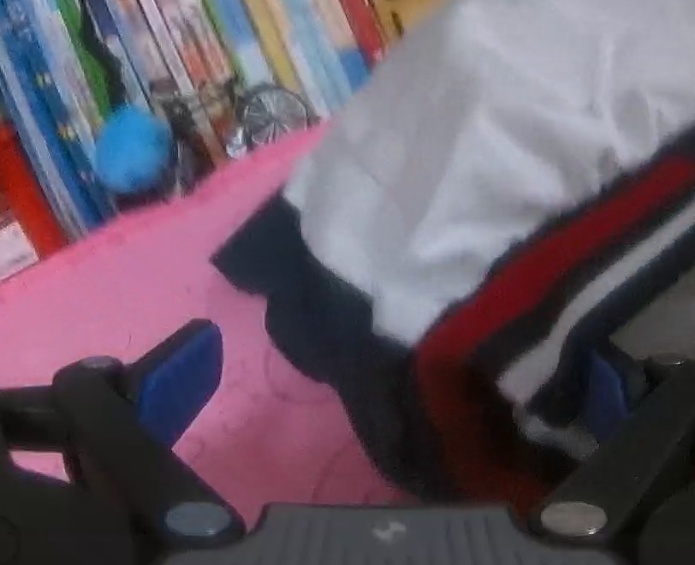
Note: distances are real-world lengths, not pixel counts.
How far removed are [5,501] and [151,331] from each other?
1.030 feet

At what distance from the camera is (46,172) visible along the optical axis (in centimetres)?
53.6

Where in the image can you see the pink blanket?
(65, 352)

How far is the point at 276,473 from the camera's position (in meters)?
0.230

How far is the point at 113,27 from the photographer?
53.1 cm

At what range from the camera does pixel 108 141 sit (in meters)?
0.522

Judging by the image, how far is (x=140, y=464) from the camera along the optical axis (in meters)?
0.076

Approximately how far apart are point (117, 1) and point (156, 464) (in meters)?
0.562

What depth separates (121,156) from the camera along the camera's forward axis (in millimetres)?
520

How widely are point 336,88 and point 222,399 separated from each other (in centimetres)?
41.7

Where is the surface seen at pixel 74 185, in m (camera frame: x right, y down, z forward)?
(-0.254, -0.082, 0.552)

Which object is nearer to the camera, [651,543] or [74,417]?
[651,543]

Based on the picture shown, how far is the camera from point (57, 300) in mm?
472

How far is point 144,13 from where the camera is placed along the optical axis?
540 millimetres

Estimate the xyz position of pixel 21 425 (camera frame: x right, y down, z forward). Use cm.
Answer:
(-5.3, 2.5, 9.3)

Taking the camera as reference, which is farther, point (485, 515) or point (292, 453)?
point (292, 453)

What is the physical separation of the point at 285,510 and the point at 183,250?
16.25 inches
